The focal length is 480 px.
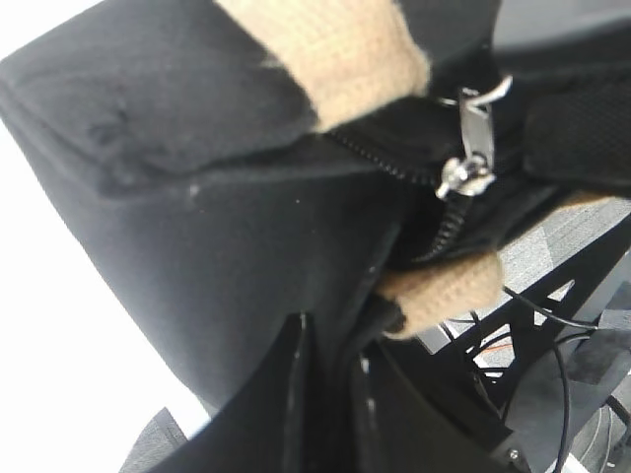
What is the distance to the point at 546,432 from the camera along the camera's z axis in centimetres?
51.0

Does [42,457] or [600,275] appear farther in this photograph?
[600,275]

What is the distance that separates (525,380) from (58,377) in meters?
0.416

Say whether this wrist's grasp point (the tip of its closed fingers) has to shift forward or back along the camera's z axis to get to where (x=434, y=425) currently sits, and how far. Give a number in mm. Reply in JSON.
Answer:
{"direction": "back", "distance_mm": 44}

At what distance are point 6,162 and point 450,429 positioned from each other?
0.261m

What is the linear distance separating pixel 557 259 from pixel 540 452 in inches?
44.02

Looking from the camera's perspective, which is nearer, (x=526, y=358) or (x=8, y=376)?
(x=8, y=376)

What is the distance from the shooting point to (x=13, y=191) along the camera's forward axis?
25.7cm

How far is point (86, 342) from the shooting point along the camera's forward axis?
0.285 m

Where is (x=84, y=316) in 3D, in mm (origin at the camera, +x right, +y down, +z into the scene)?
(-134, 56, 282)

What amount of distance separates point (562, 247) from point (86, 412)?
150.8 centimetres

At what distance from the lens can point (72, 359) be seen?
0.284 meters

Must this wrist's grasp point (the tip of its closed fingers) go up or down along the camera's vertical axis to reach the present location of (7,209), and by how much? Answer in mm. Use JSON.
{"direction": "up", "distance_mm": 37}

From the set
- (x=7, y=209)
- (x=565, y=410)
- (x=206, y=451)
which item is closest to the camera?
(x=206, y=451)

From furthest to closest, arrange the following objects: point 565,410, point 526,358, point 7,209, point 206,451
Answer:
1. point 526,358
2. point 565,410
3. point 7,209
4. point 206,451

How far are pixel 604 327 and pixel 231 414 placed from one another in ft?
1.611

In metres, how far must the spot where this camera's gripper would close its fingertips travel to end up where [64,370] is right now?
0.227

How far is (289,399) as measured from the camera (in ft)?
0.281

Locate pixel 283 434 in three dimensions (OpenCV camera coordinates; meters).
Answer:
(-0.005, 0.033, 0.075)

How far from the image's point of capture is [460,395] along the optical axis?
46.4 centimetres

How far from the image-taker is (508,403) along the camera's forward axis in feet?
1.598

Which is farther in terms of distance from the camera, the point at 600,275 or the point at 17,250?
the point at 600,275

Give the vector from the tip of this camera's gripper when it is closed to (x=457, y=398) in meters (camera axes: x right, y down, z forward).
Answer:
(0.131, 0.136, 0.337)

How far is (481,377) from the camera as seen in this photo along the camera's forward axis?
1.756ft

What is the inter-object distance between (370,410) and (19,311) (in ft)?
0.834

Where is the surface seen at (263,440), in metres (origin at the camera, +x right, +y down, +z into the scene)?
(-0.008, 0.033, 0.072)

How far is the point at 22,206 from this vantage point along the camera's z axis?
25.9cm
